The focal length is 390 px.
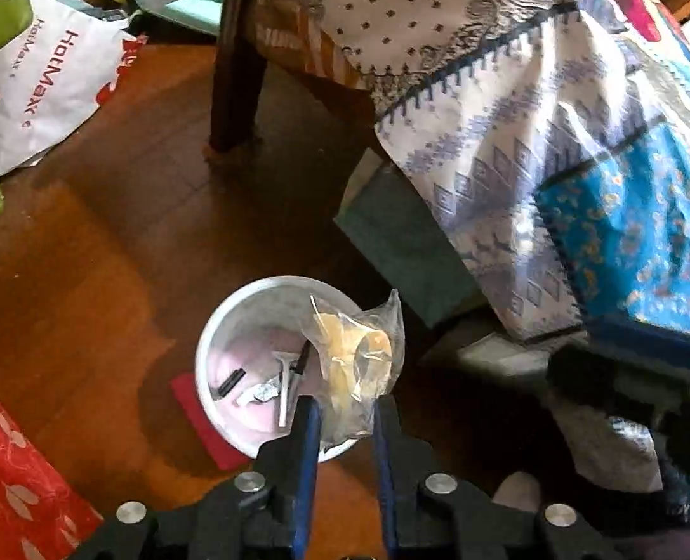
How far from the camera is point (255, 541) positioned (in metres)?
0.062

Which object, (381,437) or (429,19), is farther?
(429,19)

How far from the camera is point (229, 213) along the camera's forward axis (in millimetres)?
580

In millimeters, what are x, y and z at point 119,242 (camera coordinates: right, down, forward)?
(-336, -62, 513)

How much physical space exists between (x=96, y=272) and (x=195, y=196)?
0.194 meters

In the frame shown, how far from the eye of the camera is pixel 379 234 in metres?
0.574

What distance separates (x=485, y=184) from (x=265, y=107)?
53.3cm

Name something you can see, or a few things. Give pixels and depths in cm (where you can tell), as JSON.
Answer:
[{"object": "plastic bag", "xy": [360, 359], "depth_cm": 11.7}, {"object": "white bin", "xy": [249, 333]}]

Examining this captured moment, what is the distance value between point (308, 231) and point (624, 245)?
18.29 inches

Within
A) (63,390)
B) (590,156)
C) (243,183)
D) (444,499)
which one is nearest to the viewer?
(444,499)

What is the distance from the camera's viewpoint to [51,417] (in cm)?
40.8

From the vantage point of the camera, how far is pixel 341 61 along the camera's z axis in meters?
0.274

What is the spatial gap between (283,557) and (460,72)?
0.802 feet

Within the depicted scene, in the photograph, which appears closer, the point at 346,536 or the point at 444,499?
the point at 444,499

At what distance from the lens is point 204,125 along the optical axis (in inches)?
24.02

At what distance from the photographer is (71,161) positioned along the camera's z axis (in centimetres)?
51.7

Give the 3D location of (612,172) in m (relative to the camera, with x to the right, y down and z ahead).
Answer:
(0.193, -0.082, 0.226)

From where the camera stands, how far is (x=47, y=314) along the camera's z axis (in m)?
0.446
